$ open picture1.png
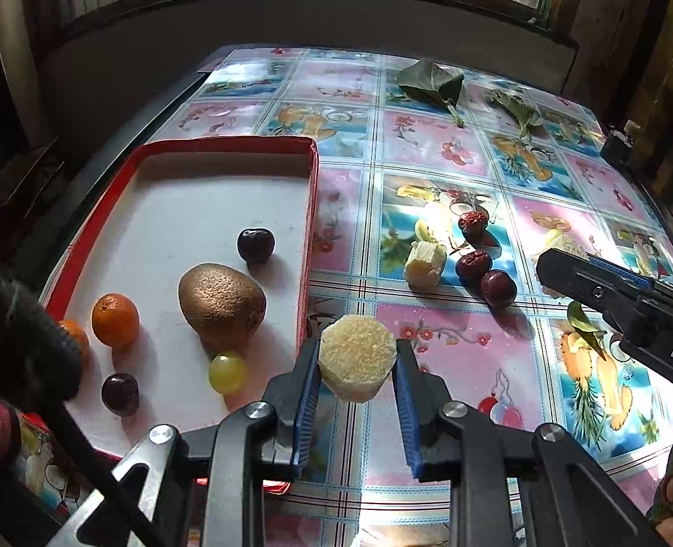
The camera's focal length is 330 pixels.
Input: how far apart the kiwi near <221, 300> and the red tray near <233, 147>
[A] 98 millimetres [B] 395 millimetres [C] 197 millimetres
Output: [C]
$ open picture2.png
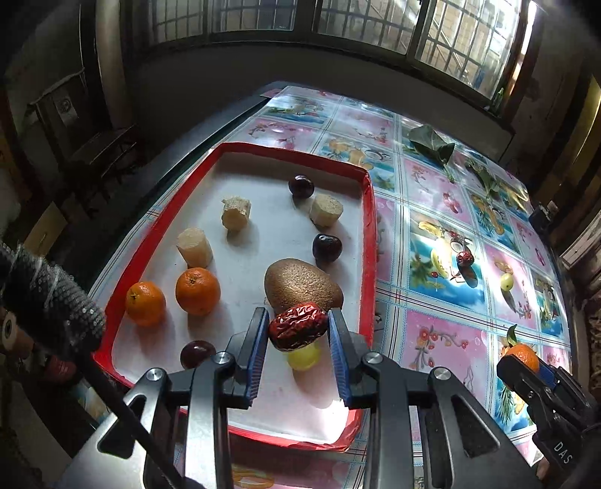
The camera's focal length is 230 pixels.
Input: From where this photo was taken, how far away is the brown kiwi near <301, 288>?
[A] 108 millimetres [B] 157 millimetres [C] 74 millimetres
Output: [B]
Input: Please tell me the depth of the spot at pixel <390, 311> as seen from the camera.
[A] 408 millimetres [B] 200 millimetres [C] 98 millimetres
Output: [B]
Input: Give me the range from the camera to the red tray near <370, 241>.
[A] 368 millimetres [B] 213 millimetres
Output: [B]
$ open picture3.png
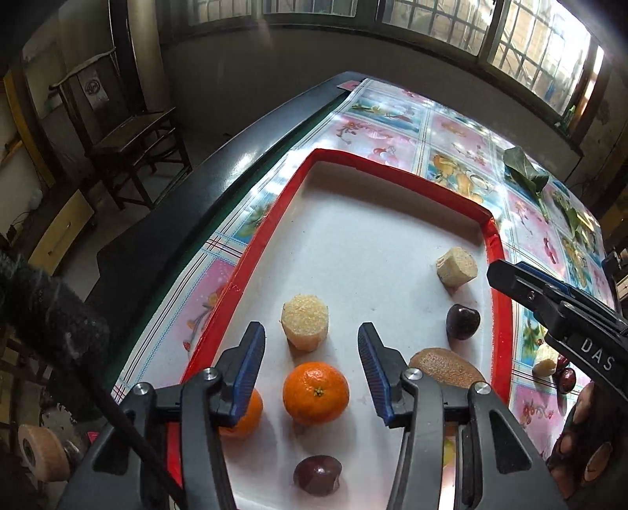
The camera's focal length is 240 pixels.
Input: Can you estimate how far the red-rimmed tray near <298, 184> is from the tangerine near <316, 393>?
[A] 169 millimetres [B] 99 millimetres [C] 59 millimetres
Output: [A]
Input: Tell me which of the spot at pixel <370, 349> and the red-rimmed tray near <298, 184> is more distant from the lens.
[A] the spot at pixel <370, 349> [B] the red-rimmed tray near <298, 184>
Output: [B]
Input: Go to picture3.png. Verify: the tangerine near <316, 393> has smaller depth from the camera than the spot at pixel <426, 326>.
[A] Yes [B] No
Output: [A]
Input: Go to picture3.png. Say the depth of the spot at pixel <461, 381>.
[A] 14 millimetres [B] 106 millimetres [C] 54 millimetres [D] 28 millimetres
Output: [B]
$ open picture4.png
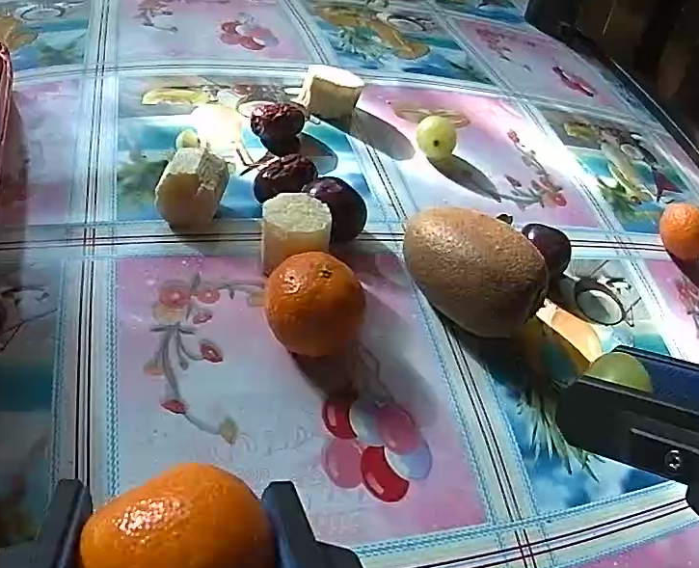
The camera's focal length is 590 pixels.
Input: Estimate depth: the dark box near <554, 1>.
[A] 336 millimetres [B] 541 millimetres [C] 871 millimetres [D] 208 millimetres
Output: [B]
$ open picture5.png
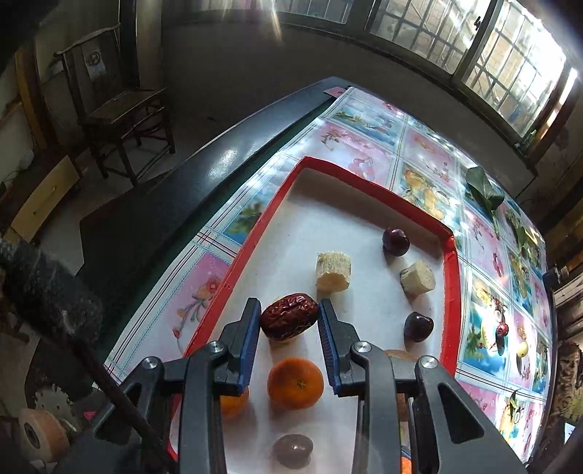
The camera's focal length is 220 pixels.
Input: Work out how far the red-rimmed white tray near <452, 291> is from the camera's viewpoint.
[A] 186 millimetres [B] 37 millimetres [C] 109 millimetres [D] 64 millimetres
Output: [A]
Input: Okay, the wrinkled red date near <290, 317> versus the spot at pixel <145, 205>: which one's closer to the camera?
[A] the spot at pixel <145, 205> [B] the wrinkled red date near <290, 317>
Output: [B]
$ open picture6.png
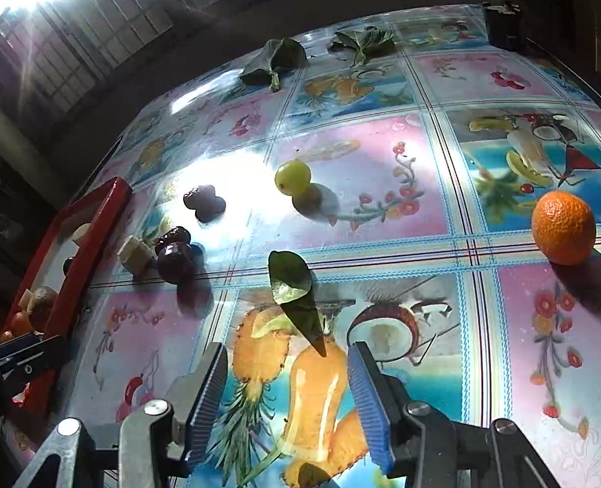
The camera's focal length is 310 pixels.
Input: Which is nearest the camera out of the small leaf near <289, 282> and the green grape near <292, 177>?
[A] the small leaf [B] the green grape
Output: [A]
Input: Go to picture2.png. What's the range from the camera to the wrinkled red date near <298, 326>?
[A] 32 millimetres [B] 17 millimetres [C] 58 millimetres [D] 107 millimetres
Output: [D]
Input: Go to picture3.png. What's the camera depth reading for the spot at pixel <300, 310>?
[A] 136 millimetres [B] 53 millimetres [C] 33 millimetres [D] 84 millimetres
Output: [A]
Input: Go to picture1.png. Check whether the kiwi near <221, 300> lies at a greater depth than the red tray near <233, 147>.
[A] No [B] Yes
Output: [A]
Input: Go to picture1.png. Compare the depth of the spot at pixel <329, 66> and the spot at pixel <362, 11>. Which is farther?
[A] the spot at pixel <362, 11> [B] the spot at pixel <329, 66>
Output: [A]
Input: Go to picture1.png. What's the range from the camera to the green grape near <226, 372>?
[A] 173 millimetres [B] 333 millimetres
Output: [A]
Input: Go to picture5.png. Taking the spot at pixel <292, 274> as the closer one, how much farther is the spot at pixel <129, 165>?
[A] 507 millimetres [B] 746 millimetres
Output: [B]
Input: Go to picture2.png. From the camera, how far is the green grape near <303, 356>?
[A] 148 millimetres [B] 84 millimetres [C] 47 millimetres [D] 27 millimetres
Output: [A]
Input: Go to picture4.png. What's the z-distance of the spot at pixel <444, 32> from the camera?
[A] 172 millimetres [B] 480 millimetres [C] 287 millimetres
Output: [B]
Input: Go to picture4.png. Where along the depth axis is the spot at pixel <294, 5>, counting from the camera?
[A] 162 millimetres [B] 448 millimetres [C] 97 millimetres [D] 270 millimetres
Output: [B]
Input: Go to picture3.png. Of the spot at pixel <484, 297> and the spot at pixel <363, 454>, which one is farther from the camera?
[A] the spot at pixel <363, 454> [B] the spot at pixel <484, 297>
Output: [B]
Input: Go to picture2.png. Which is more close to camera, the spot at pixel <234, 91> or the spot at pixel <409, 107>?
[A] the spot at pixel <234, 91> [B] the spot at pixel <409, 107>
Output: [B]
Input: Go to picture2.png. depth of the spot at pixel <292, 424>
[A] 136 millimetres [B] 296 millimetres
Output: [A]
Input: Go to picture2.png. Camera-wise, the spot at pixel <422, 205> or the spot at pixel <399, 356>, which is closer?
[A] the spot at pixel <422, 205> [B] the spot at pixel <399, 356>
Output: [B]
